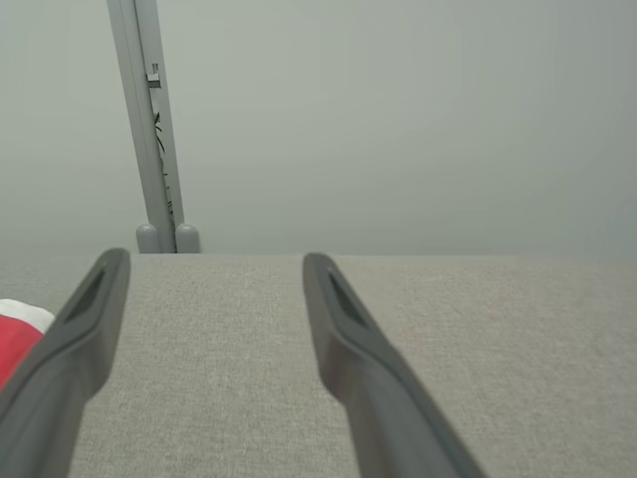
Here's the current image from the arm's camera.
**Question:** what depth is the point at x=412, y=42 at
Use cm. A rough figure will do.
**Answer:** approx. 59 cm

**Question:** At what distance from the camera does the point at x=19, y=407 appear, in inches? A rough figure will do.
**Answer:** approx. 2 in

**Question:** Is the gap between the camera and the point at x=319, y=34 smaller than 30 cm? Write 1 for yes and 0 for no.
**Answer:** 0

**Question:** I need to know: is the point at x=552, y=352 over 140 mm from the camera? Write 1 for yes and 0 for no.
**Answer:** 1

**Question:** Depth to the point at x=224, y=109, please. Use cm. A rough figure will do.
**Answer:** approx. 61 cm

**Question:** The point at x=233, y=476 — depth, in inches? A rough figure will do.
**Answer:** approx. 9 in

